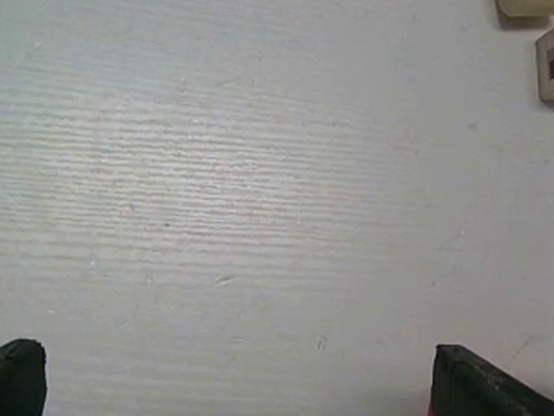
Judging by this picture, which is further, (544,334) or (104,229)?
(544,334)

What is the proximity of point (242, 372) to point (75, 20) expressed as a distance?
0.16 metres

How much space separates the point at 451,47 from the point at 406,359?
144 mm

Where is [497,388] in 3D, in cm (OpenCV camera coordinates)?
(3.6, 2.9, 11.2)

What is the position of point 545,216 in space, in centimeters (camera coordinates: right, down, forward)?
(12.5, 0.5, 33.1)

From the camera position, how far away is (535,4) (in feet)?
1.06

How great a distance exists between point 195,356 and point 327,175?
96 millimetres

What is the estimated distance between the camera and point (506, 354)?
1.036 feet

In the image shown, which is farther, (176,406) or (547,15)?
(547,15)

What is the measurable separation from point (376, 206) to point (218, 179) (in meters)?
0.07

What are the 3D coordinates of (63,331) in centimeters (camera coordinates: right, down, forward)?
(-8.4, 4.8, 26.9)

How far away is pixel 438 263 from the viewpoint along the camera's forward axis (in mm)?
314

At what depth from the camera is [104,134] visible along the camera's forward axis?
28.5cm

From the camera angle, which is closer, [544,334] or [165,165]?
[165,165]

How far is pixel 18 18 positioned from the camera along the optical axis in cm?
28.4

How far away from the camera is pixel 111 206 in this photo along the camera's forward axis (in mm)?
282

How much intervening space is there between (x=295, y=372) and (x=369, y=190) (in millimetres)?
85

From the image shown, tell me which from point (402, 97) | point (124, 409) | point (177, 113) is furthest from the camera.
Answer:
point (402, 97)

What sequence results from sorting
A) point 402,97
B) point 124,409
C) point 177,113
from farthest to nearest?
point 402,97, point 177,113, point 124,409

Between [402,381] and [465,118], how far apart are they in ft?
0.40

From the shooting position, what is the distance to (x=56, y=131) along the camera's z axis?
28.1cm

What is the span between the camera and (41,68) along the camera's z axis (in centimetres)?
28.3

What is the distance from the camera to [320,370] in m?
0.29
